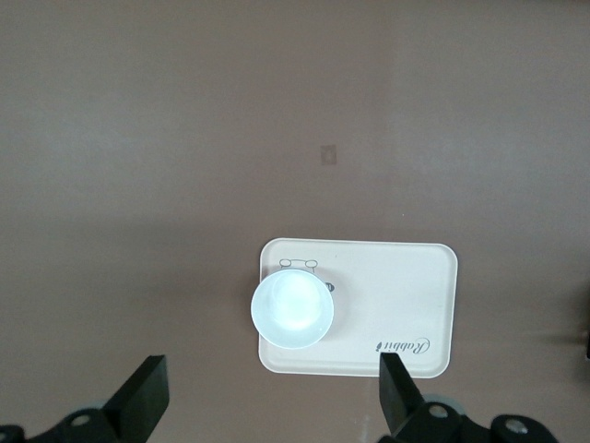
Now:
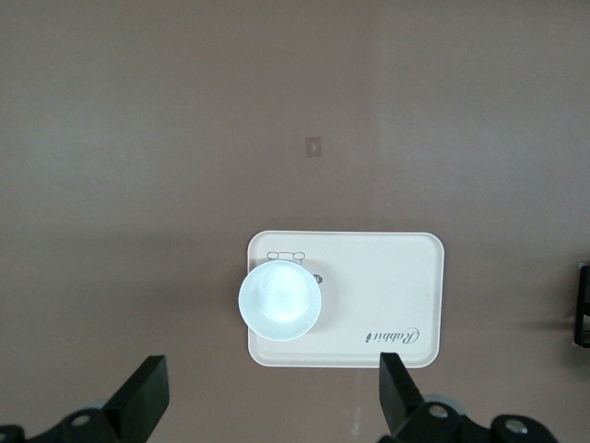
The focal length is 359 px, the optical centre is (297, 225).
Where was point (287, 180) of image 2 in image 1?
[301, 187]
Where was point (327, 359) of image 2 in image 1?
[337, 367]
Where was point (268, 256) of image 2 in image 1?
[281, 263]
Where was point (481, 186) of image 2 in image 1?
[497, 198]
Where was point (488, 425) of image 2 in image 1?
on the gripper
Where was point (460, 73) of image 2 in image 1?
[479, 83]
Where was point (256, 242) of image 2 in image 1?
[269, 249]
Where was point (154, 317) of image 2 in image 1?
[165, 321]
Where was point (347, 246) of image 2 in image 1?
[360, 255]
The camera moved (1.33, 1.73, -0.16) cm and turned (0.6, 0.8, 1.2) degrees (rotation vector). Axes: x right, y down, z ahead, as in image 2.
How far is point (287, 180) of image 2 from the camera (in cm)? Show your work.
Same point in image 1: (301, 187)
Lens distortion: small
With the camera's turn undone = (301, 187) rotated by (-0.6, -0.8, -1.2) degrees = (295, 191)
Disparity in y = 191 - 180 = 11 px
Pixels from centre = 191 - 225 = -34 px
Depth = (focal length · move down - pixels from centre · move ahead) / disparity = (359 · 1.73 - (-34) · (-0.16)) / 11 = (621.07 - 5.44) / 11 = 615.63 / 11 = 56.0 cm
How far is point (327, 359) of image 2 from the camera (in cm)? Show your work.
Same point in image 1: (337, 367)
Lens distortion: small
With the camera's turn undone = (337, 367) rotated by (-0.6, -0.8, -1.2) degrees = (335, 370)
Disparity in y = 370 - 359 = 11 px
Pixels from centre = 370 - 225 = 145 px
Depth = (focal length · move down - pixels from centre · move ahead) / disparity = (359 · 1.73 - 145 · (-0.16)) / 11 = (621.07 - (-23.2)) / 11 = 644.27 / 11 = 58.6 cm
